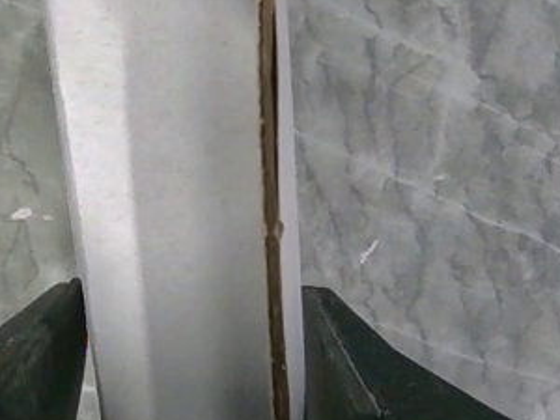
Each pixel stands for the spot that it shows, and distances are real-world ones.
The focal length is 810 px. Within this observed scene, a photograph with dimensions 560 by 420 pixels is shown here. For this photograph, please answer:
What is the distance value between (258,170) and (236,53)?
0.02 meters

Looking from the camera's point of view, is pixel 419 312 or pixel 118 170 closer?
pixel 118 170

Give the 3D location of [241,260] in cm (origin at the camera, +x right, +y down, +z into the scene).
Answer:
(-0.6, 0.8, 12.3)

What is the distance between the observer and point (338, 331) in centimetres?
11.5

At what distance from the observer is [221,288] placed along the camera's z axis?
12.4cm

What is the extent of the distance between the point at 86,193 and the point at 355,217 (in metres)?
0.09

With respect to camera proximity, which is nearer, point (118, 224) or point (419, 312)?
point (118, 224)

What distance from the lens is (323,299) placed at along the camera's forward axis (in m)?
0.13

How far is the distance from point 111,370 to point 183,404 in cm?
1.3

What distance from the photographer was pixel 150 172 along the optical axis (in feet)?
0.39

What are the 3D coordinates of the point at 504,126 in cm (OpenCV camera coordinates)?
(5.2, -2.0, 19.5)

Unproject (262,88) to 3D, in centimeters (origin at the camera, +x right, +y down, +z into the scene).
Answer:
(-0.3, -1.7, 11.6)

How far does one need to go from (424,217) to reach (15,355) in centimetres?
11.7

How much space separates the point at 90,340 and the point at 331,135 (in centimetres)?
8.1

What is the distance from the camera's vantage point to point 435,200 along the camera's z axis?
0.644ft

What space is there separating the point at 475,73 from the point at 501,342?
0.230ft

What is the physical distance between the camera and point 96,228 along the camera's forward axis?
122 millimetres

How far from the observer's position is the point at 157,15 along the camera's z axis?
112 millimetres

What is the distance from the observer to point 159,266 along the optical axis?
0.404 ft

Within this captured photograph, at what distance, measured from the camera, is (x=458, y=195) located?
19.7 cm
